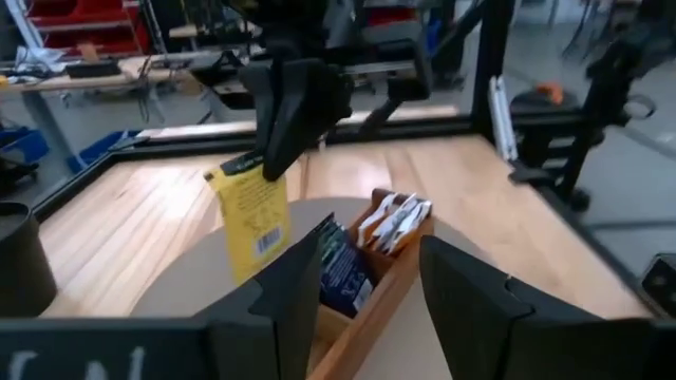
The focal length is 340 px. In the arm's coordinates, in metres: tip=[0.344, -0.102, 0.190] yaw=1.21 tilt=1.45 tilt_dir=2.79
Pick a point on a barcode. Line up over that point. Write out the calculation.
Barcode: pixel (270, 238)
Spot straight below the gripper: below the picture
Error right in the picture ≈ -0.062 m
Error up in the picture ≈ 0.109 m
Picture right, in the arm's axes = (cos(yaw), sin(yaw)) = (cos(1.21), sin(1.21)) = (0.353, 0.936)
Picture up, in the arm's axes = (-sin(yaw), cos(yaw)) = (-0.936, 0.353)
Move = error right × picture right + error up × picture up = -0.062 × (0.353, 0.936) + 0.109 × (-0.936, 0.353) = (-0.124, -0.020) m
Target = tip + move = (0.344, -0.102) + (-0.124, -0.020) = (0.220, -0.122) m
Distance to move = √((-0.124)² + (-0.020)²) = 0.126 m
Lined up before moving (within 0.02 m)? 0.126 ≥ 0.02, so no
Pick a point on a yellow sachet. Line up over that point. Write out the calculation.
Yellow sachet: pixel (251, 196)
Spot straight below the gripper: below the picture
Error right in the picture ≈ -0.068 m
Error up in the picture ≈ 0.101 m
Picture right, in the arm's axes = (cos(yaw), sin(yaw)) = (cos(1.21), sin(1.21)) = (0.353, 0.936)
Picture up, in the arm's axes = (-sin(yaw), cos(yaw)) = (-0.936, 0.353)
Move = error right × picture right + error up × picture up = -0.068 × (0.353, 0.936) + 0.101 × (-0.936, 0.353) = (-0.119, -0.028) m
Target = tip + move = (0.344, -0.102) + (-0.119, -0.028) = (0.225, -0.130) m
Distance to move = √((-0.119)² + (-0.028)²) = 0.122 m
Lined up before moving (within 0.02 m)? 0.122 ≥ 0.02, so no
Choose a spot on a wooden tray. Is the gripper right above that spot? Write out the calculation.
Wooden tray: pixel (345, 336)
Spot straight below the gripper: below the picture
Error right in the picture ≈ -0.013 m
Error up in the picture ≈ 0.085 m
Picture right, in the arm's axes = (cos(yaw), sin(yaw)) = (cos(1.21), sin(1.21)) = (0.353, 0.936)
Picture up, in the arm's axes = (-sin(yaw), cos(yaw)) = (-0.936, 0.353)
Move = error right × picture right + error up × picture up = -0.013 × (0.353, 0.936) + 0.085 × (-0.936, 0.353) = (-0.084, 0.018) m
Target = tip + move = (0.344, -0.102) + (-0.084, 0.018) = (0.260, -0.084) m
Distance to move = √((-0.084)² + 0.018²) = 0.086 m
Lined up (within 0.02 m)? 0.086 ≥ 0.02, so no
